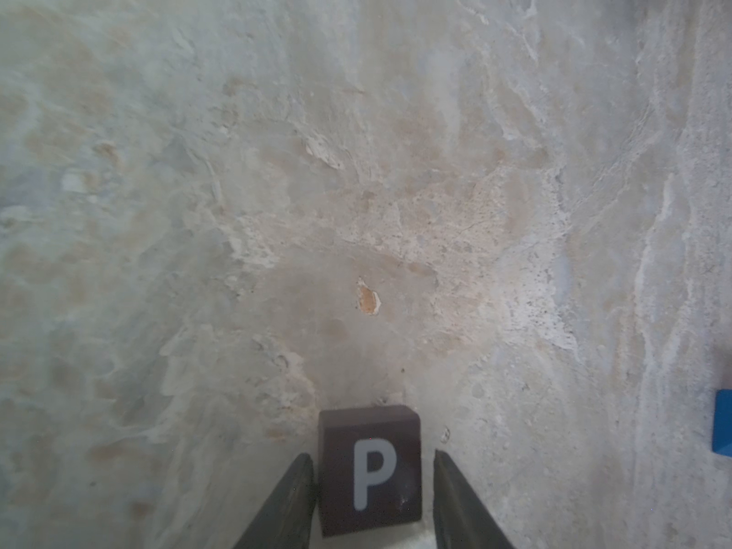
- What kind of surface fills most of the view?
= It is a mottled, stone-like surface in grey and beige with pale veins and rough patches.
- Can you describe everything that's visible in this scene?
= A dark block with a pale letter P on it sits near the bottom of the view, between two dark gripper fingers. Part of a blue object shows at the right edge. The rest of the view is a mottled grey and beige surface that looks like stone.
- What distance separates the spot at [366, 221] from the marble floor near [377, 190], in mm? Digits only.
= 11
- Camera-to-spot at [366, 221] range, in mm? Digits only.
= 104
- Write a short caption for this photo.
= A gripper's two dark fingers are positioned around a dark block marked with a letter P.
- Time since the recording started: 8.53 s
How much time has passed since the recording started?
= 8.53 seconds
